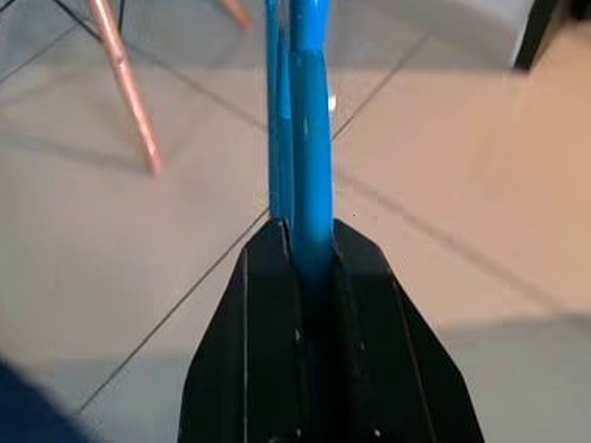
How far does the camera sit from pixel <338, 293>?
3.2 inches.
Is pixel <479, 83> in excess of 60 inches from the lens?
No.
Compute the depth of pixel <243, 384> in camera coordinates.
2.7 inches.
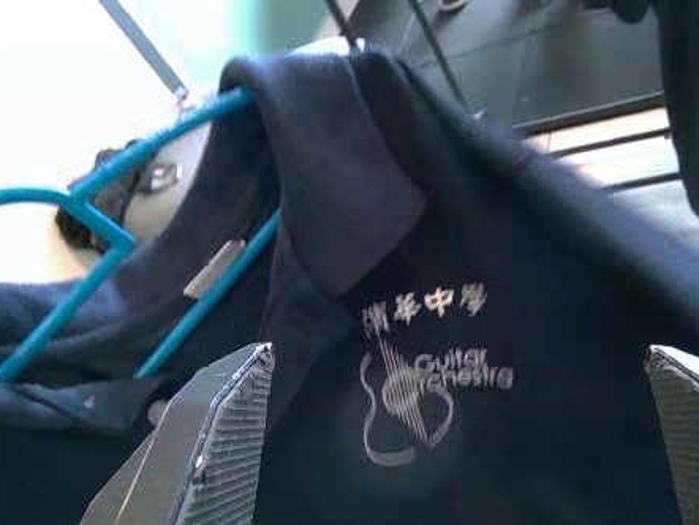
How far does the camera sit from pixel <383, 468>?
10.1 inches.
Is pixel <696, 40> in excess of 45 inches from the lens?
No.
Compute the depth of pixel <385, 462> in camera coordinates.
10.1 inches.
